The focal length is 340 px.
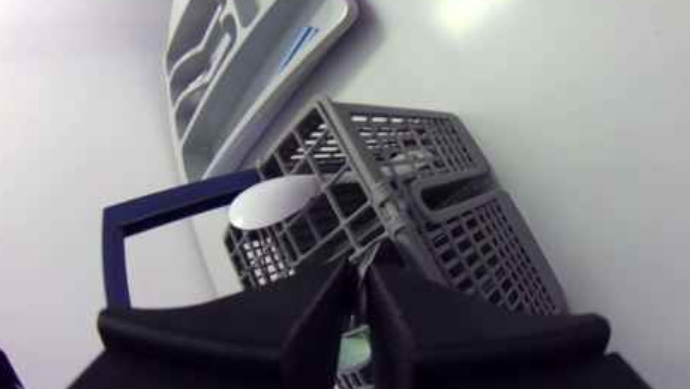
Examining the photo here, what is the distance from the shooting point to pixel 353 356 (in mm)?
131

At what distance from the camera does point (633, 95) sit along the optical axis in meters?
0.13

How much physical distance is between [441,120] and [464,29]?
72 mm

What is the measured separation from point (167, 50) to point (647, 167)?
64.8cm

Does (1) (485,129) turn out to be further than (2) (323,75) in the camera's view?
No

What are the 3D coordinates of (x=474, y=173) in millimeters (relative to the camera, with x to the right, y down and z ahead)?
(74, -12, 185)

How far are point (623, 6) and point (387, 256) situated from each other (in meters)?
0.19

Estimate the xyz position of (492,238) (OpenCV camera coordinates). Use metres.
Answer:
(0.071, 0.022, 0.153)

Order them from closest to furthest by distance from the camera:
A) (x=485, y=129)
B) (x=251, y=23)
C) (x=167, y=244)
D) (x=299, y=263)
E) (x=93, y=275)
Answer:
(x=299, y=263)
(x=485, y=129)
(x=251, y=23)
(x=93, y=275)
(x=167, y=244)

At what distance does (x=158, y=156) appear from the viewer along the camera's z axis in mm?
675

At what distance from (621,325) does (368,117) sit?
202mm

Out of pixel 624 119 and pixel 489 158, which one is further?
pixel 489 158

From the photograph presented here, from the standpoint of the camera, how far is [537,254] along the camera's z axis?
0.18 meters

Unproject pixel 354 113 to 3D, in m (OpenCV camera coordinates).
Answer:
(0.004, -0.033, 0.136)

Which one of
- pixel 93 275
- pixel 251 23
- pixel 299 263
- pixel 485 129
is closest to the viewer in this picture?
pixel 299 263

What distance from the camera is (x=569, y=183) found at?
17.1cm

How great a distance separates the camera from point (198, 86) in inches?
17.68

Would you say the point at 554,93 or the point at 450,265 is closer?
the point at 450,265

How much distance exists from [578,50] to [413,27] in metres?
0.12

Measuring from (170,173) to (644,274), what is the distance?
783 mm

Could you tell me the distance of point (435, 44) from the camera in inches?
8.67

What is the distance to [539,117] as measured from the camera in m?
0.18

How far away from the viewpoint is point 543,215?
0.609ft
